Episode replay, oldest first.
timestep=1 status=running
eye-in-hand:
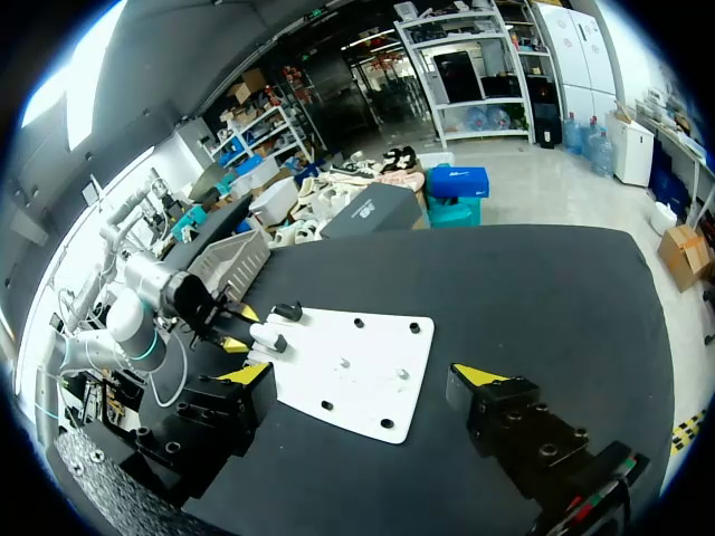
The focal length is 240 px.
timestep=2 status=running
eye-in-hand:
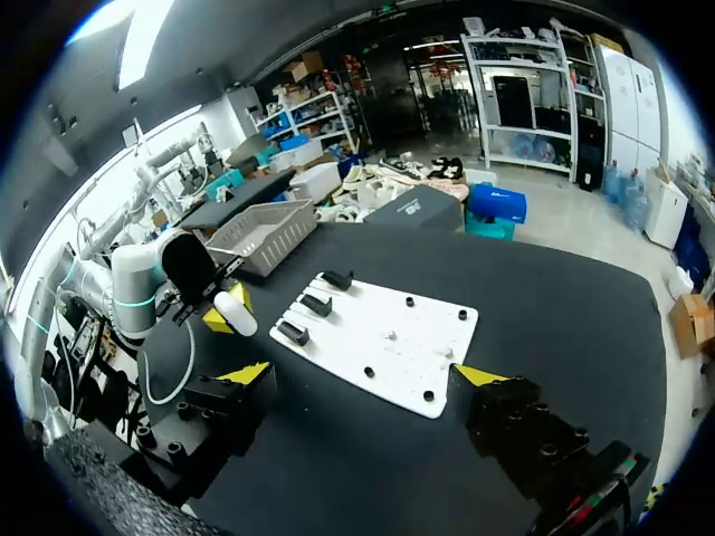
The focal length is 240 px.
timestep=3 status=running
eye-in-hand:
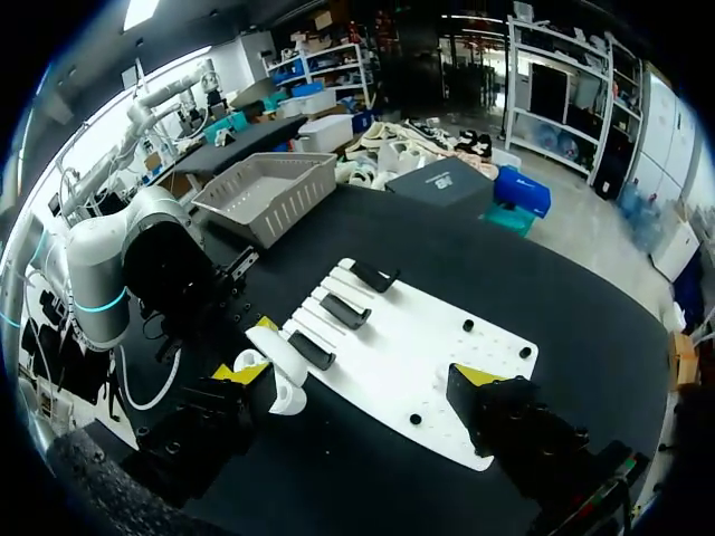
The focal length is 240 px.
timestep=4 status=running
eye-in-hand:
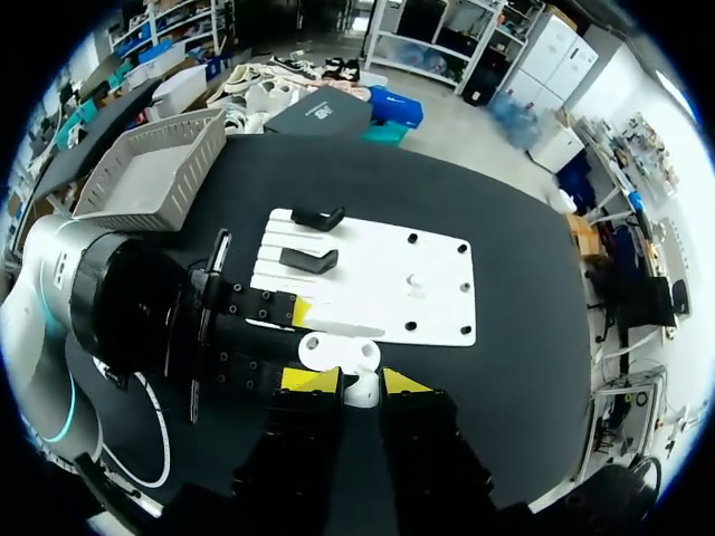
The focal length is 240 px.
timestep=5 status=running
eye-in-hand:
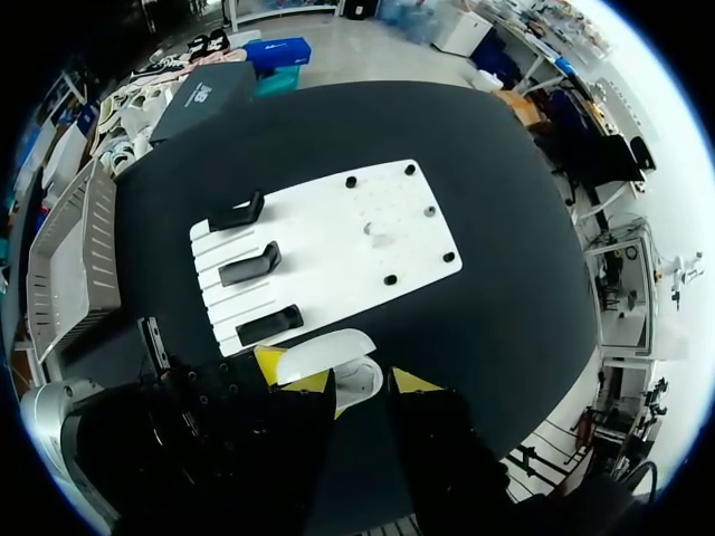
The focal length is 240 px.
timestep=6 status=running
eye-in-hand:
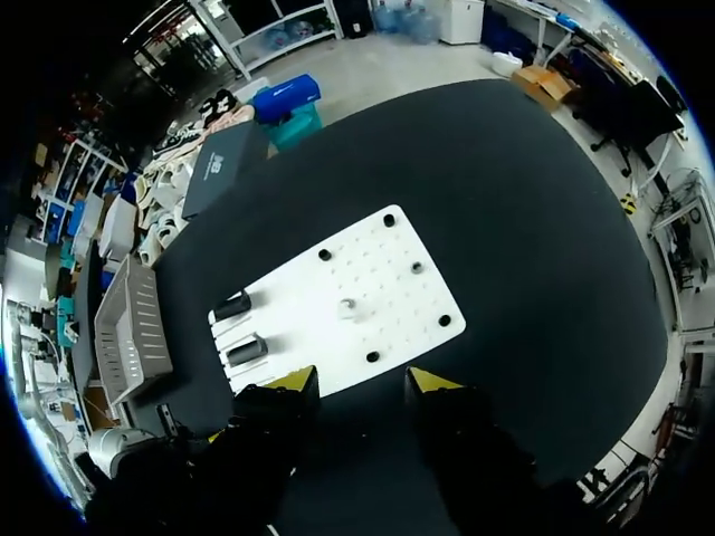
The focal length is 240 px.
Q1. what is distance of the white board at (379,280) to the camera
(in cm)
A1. Approximately 24.6 centimetres.

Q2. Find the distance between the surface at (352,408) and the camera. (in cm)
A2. Approximately 23.5 centimetres.

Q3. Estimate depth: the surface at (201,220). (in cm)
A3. Approximately 33.8 centimetres.

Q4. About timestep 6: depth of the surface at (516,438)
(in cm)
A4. Approximately 18.7 centimetres.

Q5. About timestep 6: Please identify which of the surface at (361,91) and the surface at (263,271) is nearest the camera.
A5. The surface at (263,271).

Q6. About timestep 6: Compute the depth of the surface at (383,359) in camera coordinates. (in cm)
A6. Approximately 23.1 centimetres.

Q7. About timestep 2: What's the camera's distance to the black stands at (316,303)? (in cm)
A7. Approximately 36.5 centimetres.

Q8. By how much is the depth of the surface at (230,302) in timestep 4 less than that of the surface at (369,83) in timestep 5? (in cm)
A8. 16.6 centimetres.

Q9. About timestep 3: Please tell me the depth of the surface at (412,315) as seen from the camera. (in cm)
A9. Approximately 27.6 centimetres.

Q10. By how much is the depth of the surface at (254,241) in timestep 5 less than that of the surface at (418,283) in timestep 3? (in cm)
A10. 8.0 centimetres.

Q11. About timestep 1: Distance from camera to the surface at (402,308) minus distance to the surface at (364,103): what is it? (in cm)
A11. Approximately -309.2 centimetres.

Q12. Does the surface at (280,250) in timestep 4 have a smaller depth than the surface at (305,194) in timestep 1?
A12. Yes.

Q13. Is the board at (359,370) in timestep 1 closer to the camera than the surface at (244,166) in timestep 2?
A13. Yes.

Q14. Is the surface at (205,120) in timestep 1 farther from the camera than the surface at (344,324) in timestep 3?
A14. Yes.

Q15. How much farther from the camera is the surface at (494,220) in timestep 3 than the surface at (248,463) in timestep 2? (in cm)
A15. 78.9 centimetres.

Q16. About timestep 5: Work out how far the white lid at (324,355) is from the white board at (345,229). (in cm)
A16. Approximately 18.0 centimetres.

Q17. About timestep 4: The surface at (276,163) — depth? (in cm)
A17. Approximately 34.5 centimetres.

